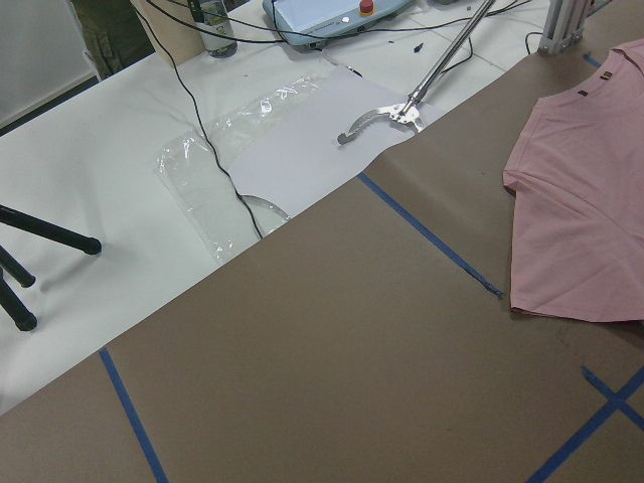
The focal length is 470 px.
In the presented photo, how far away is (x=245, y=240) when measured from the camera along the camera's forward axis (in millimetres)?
751

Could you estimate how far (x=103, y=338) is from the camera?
27.41 inches

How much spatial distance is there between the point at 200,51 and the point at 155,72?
11.3cm

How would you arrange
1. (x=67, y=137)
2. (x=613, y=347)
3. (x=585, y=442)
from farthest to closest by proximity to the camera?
(x=67, y=137), (x=613, y=347), (x=585, y=442)

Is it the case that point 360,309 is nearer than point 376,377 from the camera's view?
No

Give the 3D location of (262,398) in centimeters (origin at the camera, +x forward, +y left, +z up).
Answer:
(50.8, 6.6, -16.8)

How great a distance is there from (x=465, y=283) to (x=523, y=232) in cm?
10.1

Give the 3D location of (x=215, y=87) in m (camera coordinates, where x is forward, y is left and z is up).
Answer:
(0.989, 0.225, 0.332)

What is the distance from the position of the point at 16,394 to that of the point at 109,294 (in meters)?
0.18

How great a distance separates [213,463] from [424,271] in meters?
0.31

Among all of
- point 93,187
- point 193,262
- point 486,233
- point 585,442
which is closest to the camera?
point 585,442

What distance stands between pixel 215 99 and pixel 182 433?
2.256 feet

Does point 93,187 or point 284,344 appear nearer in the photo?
point 284,344

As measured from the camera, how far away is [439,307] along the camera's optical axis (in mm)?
535

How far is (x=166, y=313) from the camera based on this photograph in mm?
583

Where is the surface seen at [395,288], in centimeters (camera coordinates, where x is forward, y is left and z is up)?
(55.5, -8.7, -5.2)

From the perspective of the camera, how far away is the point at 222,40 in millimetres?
1028

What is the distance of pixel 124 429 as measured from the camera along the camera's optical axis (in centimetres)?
51.2

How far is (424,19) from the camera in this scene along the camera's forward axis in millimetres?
1017

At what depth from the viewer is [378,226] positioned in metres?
0.61

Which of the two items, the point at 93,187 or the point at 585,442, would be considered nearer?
the point at 585,442

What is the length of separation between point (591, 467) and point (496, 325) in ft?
0.51

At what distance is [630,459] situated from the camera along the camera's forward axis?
1.402 feet
